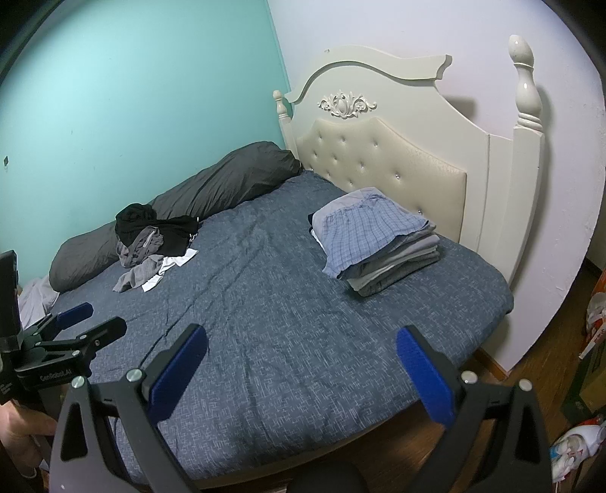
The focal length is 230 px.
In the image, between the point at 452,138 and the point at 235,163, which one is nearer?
the point at 452,138

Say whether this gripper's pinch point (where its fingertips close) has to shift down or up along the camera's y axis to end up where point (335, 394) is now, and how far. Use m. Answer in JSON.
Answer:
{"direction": "down", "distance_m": 0.201}

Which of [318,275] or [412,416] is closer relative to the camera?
[318,275]

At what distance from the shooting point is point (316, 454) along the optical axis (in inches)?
12.51

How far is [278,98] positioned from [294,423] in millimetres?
1599

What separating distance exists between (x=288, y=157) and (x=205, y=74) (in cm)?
79.9

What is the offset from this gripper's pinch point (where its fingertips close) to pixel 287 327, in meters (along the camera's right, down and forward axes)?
(-0.037, 0.121, 0.401)

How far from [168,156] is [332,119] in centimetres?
100.8

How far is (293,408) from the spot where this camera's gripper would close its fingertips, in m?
0.32

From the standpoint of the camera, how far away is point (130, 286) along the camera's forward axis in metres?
0.81

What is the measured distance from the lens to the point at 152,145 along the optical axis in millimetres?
1085

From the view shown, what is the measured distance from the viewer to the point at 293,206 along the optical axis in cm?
105.8

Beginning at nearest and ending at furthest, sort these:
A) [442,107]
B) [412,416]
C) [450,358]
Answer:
[450,358] → [442,107] → [412,416]

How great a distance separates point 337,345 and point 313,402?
0.13 meters

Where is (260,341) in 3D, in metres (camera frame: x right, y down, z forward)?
(-0.100, 0.189, 0.514)

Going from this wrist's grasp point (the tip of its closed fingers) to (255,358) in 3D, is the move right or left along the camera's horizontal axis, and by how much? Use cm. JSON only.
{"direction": "left", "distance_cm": 10.7}

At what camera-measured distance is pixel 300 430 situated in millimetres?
323

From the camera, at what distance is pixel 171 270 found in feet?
2.83

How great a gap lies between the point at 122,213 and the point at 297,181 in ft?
3.30

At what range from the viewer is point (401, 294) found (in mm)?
496

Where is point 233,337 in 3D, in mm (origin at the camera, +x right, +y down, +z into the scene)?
(-173, 193, 541)

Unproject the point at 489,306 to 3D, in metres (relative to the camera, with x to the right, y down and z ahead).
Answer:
(0.408, 0.101, 0.383)

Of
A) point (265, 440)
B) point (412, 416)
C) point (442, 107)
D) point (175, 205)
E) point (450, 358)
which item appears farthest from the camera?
point (175, 205)

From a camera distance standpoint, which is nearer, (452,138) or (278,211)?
(452,138)

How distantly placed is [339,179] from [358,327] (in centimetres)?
77.7

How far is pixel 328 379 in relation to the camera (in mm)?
392

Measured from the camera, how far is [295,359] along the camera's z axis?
45.1 cm
